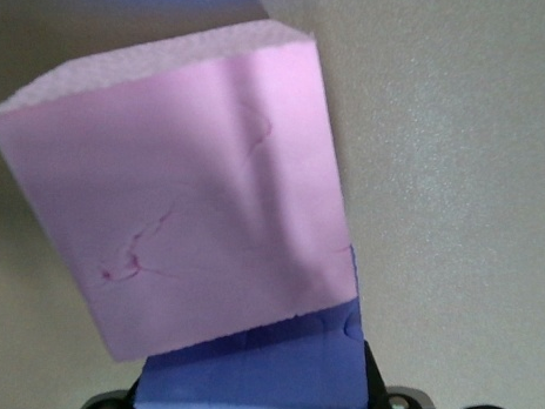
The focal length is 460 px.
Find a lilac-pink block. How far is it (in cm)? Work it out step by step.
Position in the image: (173, 163)
Endpoints: (42, 223), (335, 158)
Span in pixels = sqrt((335 - 42)**2 + (223 - 158)**2) = 300 px
Actual span ~ 6.0 cm
Distance = focal length * actual span / span in pixels = 460 * 6.0 / 300 = 9.2 cm
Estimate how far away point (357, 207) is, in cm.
16.8
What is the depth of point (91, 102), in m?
0.082
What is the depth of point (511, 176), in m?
0.165
